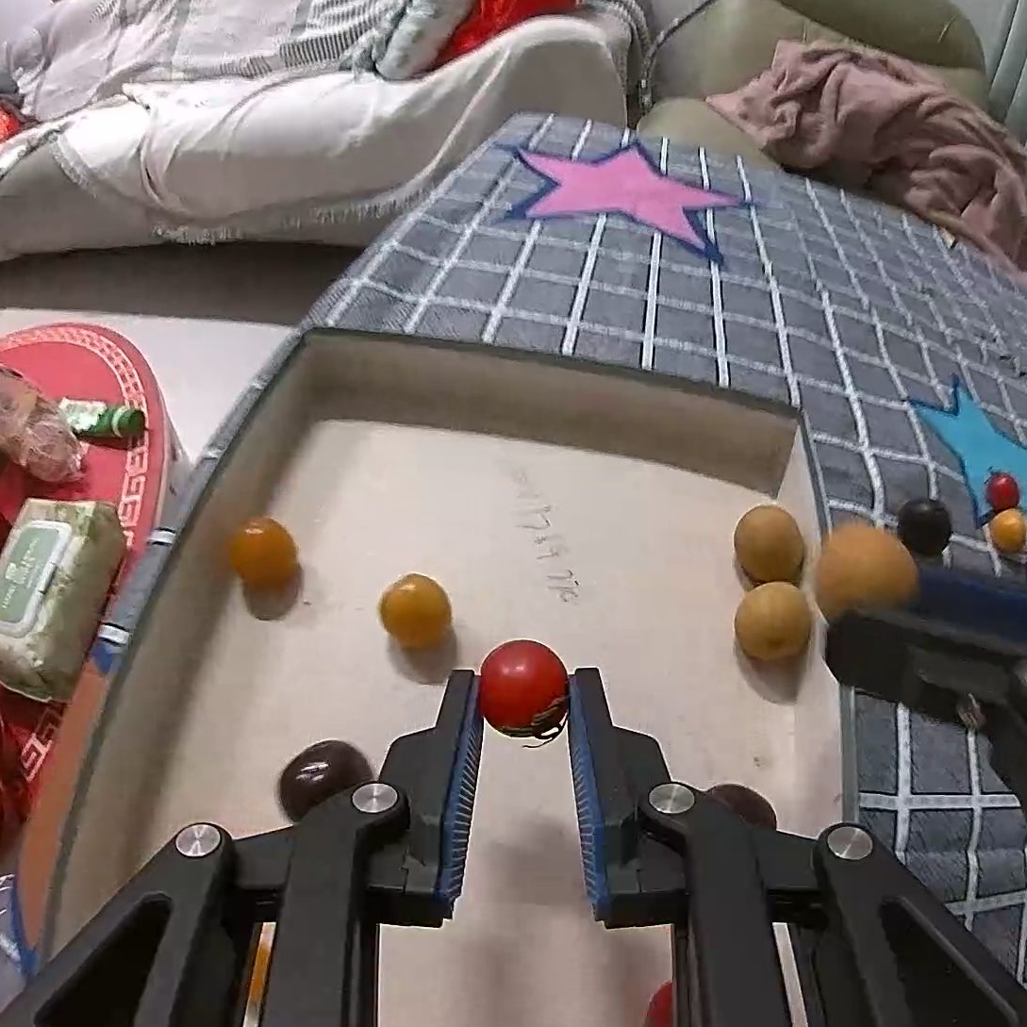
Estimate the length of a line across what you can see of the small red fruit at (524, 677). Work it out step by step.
True size ~ 2.1 cm
Edges: (521, 738), (526, 639)
Apparent size = sqrt((526 - 521)**2 + (738 - 639)**2) = 99 px
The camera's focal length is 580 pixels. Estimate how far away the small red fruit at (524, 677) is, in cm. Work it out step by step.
Depth = focal length * true size / apparent size = 580 * 2.1 / 99 = 12.3 cm
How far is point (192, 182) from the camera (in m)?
0.894
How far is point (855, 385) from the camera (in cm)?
28.3
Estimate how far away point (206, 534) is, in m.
0.173
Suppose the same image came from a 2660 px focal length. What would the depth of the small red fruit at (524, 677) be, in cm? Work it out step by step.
Depth = focal length * true size / apparent size = 2660 * 2.1 / 99 = 56.4 cm
